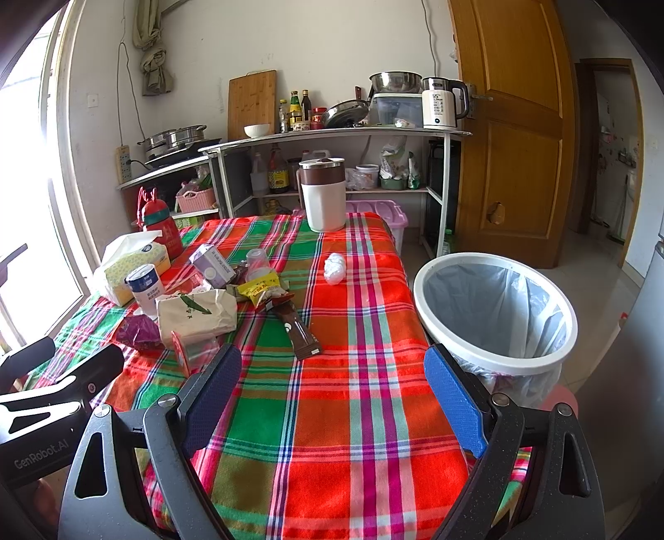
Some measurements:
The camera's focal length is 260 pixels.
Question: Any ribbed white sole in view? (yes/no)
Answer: No

Question: Can you tell if pixel <276, 372> is more than 4 inches away from the camera? (yes/no)
Answer: Yes

Question: Pixel <257, 264> vs the wooden door, which is nearer the lens?
Answer: Pixel <257, 264>

Question: Locate a white bin with one point.
Answer: <494, 316>

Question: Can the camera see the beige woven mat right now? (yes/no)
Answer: No

Question: Is pixel <399, 134> at less than 92 inches from the camera? (yes/no)
Answer: Yes

